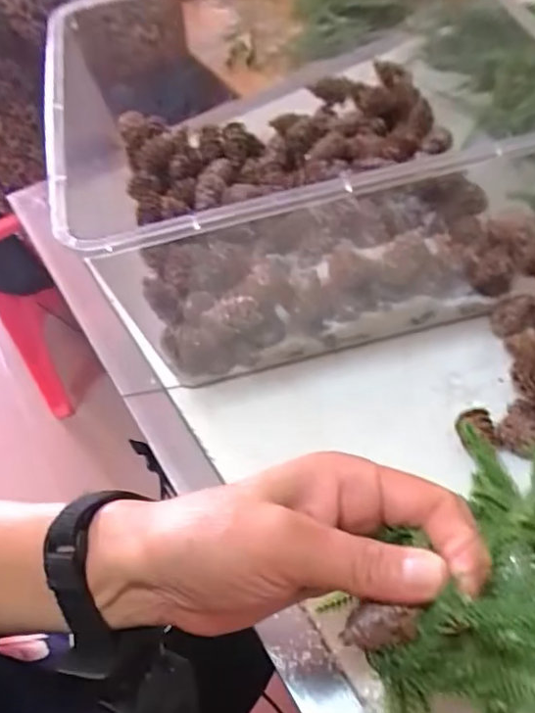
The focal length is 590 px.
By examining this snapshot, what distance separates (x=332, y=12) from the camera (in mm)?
1217

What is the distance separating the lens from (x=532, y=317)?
1.322 feet

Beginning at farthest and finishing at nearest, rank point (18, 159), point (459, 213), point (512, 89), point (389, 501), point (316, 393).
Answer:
point (18, 159) → point (512, 89) → point (459, 213) → point (316, 393) → point (389, 501)

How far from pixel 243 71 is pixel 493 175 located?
84.5cm

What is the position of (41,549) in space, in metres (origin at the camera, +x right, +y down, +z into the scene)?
(-0.096, 0.084, 0.246)

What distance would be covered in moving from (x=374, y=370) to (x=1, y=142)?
32.88 inches

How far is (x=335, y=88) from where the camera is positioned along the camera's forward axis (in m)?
0.553

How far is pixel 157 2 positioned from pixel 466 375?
803mm

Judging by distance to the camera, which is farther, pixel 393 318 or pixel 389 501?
pixel 393 318

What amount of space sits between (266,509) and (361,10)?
3.896 feet

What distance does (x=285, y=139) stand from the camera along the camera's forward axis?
0.539m

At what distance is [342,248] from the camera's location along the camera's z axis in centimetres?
43.7

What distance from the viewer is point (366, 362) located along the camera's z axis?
0.418m

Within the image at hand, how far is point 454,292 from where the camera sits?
41.4 cm

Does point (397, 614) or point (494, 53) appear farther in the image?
point (494, 53)

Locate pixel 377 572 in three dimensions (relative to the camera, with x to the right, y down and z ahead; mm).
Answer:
(38, 74, 187)

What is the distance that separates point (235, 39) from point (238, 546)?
3.928 feet

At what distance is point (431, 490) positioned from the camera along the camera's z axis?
0.689 ft

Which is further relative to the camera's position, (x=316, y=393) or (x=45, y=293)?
(x=45, y=293)

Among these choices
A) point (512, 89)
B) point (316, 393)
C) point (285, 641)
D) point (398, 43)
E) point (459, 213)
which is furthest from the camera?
point (398, 43)

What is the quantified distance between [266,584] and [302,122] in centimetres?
44.5

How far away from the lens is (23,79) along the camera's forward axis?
94.1 cm

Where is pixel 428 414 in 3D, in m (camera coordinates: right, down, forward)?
(0.108, 0.041, 0.381)
